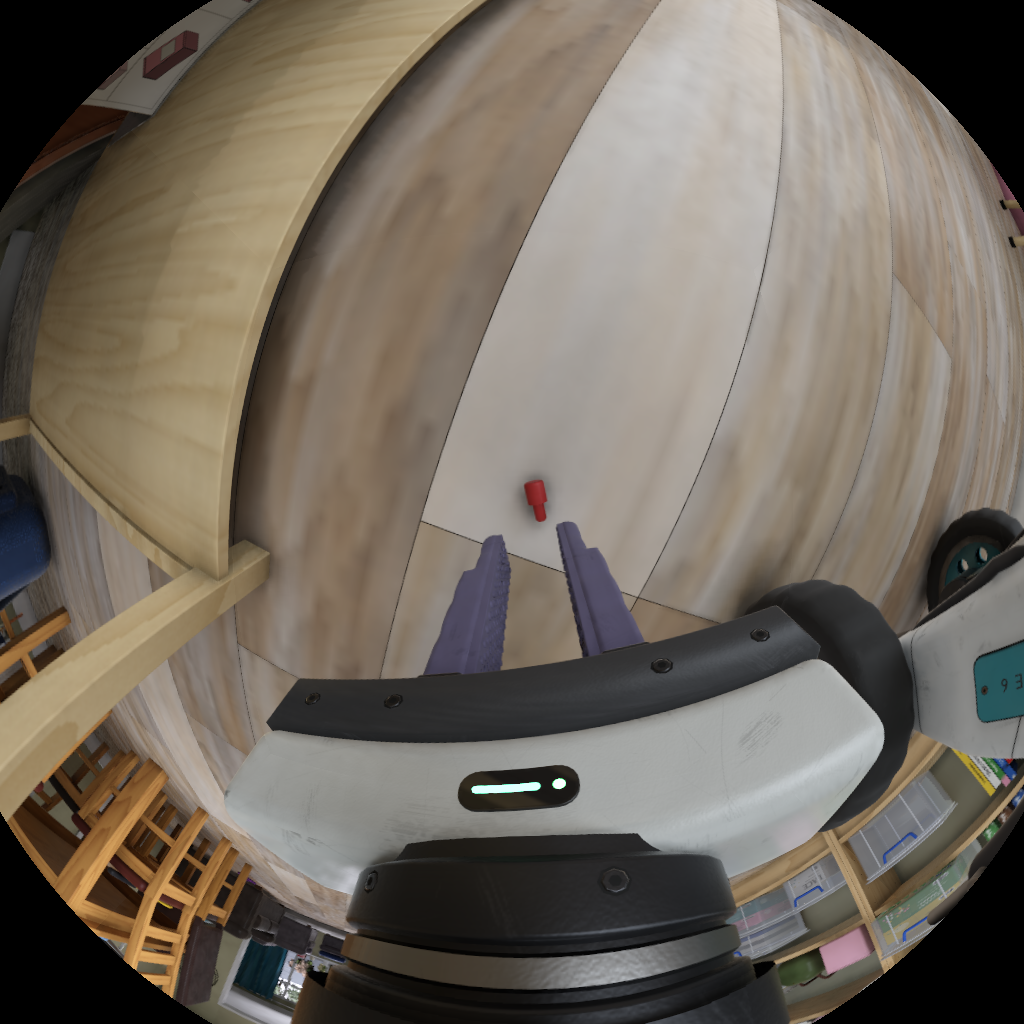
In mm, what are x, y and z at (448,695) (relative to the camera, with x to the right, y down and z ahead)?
(-14, 40, 70)

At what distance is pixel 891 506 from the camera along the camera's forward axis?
24.0 cm

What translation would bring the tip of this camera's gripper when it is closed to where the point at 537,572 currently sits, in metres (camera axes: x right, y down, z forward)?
(0.007, 0.025, 0.063)

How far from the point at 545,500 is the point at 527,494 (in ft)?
0.043

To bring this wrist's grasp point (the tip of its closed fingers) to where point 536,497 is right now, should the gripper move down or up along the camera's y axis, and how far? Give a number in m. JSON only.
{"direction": "up", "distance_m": 0.031}

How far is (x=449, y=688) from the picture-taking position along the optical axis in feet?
0.235

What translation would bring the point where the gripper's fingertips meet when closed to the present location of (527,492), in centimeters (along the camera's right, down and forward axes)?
(-0.2, -3.4, 3.5)

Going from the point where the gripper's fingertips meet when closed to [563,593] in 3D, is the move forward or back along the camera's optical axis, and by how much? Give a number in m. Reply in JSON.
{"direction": "forward", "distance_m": 0.067}

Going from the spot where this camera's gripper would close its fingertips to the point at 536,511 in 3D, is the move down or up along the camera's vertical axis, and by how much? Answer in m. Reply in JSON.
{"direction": "up", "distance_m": 0.021}

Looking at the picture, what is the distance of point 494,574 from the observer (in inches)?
6.08

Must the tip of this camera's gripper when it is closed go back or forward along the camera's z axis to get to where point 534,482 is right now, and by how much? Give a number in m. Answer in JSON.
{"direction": "forward", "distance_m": 0.033}

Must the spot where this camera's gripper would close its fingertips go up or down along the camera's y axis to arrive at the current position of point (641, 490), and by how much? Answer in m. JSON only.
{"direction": "up", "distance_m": 0.037}

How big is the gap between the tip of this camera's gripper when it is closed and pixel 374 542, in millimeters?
136

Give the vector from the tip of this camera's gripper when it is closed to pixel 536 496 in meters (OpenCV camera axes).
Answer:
(0.004, -0.031, 0.033)

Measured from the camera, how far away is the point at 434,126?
0.555 ft

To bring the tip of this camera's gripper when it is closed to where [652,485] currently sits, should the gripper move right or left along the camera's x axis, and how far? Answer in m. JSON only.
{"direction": "right", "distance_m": 0.091}

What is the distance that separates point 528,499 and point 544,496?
0.011 meters

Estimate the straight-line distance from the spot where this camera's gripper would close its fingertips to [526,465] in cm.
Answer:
6.8

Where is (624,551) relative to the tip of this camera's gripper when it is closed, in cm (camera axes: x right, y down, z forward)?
(7.4, 0.9, 5.6)

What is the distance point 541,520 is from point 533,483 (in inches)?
1.07
